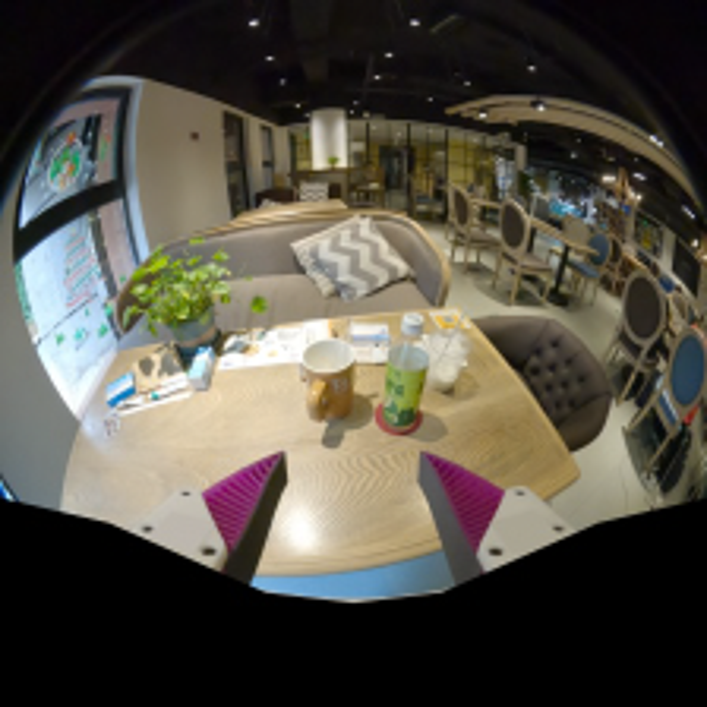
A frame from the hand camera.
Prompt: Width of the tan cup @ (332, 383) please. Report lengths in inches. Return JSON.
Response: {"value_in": 3.0}

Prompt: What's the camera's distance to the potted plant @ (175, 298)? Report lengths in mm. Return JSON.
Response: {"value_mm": 536}

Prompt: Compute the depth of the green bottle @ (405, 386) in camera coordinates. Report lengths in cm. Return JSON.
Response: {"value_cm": 41.9}

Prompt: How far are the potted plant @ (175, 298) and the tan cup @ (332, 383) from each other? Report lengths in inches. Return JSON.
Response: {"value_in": 17.2}

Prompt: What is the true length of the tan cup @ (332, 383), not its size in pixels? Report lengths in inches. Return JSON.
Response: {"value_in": 5.4}

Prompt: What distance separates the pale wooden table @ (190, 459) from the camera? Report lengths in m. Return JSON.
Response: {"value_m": 0.414}

